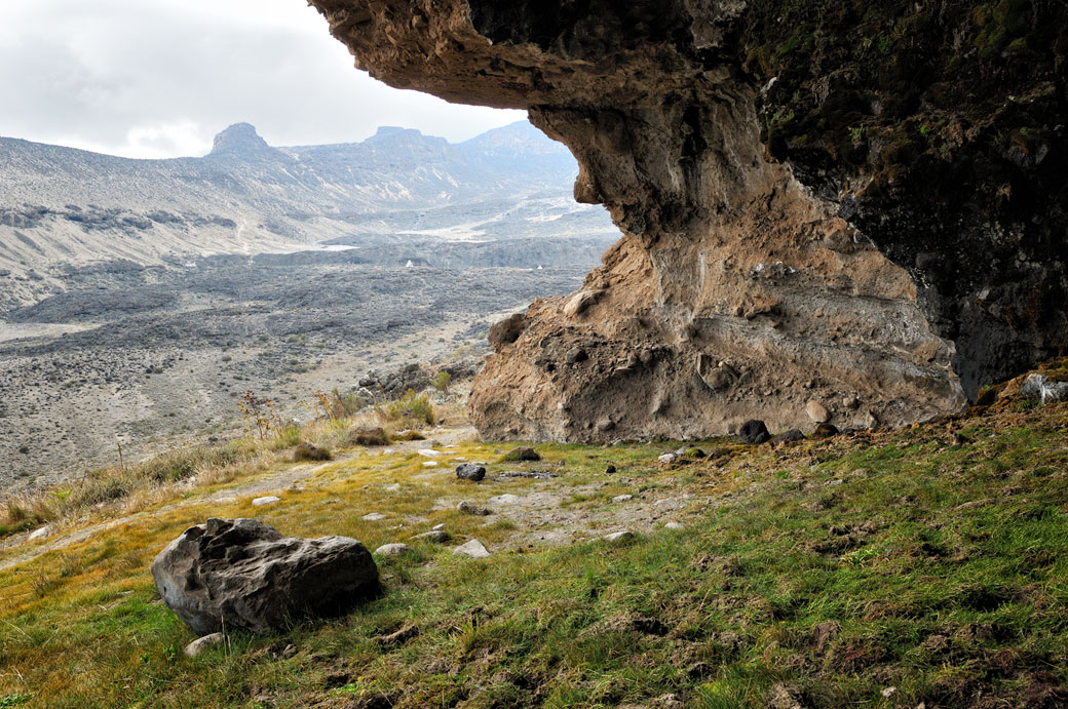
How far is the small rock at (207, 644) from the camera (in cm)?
447.3
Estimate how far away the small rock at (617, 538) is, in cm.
556.6
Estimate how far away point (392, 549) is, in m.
6.148
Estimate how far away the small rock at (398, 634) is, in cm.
421.5
